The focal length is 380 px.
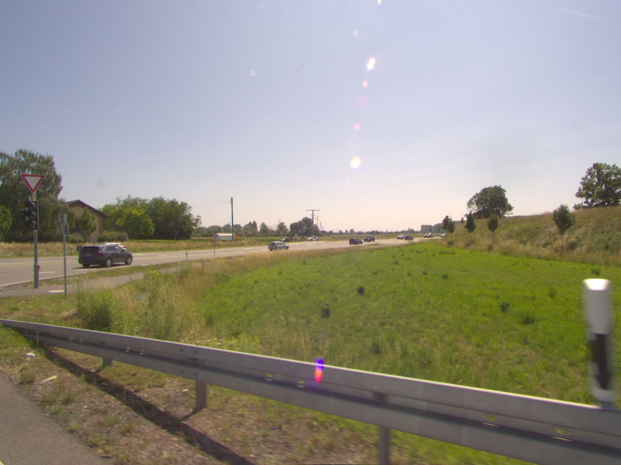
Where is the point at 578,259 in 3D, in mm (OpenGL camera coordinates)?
(27622, -2660, -37598)

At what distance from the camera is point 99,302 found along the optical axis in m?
8.71

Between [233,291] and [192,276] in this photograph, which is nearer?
[233,291]

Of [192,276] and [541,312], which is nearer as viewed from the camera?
[541,312]

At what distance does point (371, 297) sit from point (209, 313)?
905cm

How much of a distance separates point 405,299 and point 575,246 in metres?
34.3

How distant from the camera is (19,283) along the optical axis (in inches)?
694

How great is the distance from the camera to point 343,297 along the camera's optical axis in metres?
20.3

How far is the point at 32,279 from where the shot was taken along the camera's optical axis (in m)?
19.8

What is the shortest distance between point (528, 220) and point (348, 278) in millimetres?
45879

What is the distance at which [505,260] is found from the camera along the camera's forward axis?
44185 mm

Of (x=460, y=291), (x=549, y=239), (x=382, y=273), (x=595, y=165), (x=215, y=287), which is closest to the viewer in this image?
(x=460, y=291)

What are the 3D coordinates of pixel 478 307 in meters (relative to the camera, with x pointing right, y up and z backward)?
(7.36, -3.15, -16.22)

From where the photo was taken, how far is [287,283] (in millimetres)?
25454

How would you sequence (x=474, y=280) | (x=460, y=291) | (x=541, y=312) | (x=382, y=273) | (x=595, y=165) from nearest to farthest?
(x=541, y=312), (x=460, y=291), (x=474, y=280), (x=382, y=273), (x=595, y=165)

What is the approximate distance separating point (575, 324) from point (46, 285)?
21487mm

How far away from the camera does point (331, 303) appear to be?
18217mm

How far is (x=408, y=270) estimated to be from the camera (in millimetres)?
33207

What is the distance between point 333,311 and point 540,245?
42666mm

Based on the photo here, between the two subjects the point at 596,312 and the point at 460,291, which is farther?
the point at 460,291

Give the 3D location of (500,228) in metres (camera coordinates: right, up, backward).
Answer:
(34.08, 0.79, -66.43)

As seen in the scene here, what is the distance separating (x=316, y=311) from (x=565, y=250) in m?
38.7

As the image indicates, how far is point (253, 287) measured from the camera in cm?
2351
